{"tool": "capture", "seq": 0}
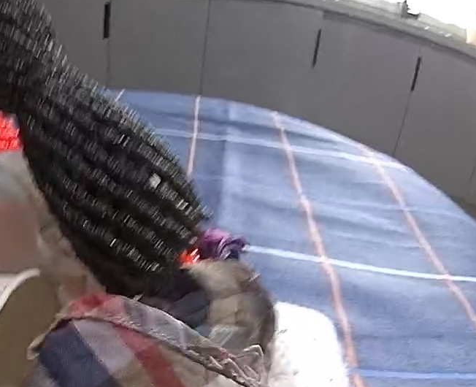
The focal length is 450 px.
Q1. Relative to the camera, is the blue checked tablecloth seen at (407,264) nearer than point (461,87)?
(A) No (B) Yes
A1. (B)

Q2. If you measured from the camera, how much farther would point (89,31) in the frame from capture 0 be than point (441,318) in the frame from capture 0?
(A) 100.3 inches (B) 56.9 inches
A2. (B)

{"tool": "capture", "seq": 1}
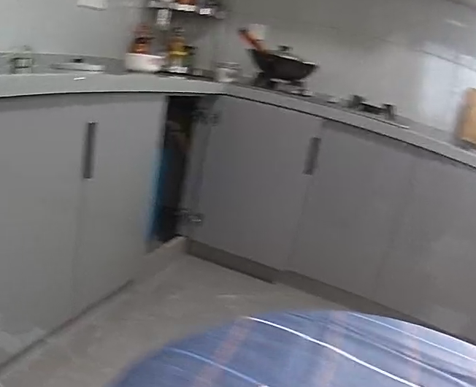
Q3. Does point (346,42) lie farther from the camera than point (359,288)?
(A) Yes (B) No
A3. (A)

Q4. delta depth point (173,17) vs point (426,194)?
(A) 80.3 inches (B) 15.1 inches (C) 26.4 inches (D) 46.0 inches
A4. (C)

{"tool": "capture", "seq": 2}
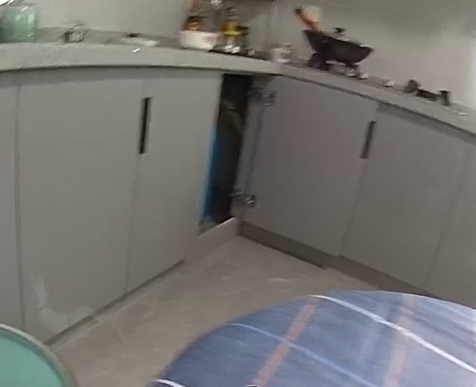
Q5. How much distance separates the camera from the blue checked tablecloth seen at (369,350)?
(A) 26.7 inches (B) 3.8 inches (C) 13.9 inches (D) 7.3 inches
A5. (C)

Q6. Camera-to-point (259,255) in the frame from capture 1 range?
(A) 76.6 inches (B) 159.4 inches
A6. (A)

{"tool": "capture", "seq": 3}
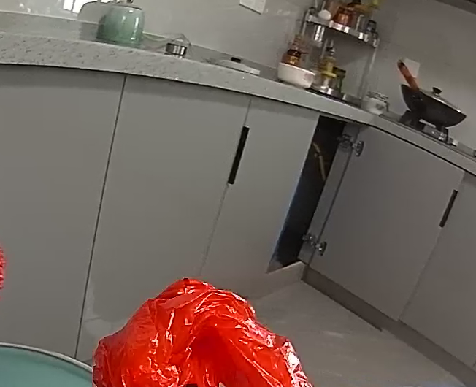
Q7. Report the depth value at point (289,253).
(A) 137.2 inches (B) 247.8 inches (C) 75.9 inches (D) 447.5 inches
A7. (C)

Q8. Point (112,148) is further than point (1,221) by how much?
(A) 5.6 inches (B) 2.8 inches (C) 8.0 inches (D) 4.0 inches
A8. (A)

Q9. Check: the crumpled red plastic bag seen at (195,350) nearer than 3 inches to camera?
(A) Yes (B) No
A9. (B)

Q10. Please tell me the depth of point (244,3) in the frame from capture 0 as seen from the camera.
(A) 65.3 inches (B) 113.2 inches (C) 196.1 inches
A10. (A)

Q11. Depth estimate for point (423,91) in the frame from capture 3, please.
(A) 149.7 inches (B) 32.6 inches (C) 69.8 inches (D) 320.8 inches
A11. (C)

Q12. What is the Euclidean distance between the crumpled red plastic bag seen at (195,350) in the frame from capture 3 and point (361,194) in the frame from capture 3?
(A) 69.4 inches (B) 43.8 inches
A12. (A)

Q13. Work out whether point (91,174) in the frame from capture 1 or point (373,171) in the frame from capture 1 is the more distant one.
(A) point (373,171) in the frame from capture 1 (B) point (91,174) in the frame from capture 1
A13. (A)

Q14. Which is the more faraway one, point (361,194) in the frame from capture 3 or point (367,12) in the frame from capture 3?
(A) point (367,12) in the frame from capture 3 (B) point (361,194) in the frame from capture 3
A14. (A)

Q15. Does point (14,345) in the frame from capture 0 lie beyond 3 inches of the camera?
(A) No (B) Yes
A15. (B)

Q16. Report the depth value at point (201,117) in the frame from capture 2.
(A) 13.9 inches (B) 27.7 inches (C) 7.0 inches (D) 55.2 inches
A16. (D)

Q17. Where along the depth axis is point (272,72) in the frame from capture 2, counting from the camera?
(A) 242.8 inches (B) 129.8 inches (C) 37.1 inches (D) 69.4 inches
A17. (D)

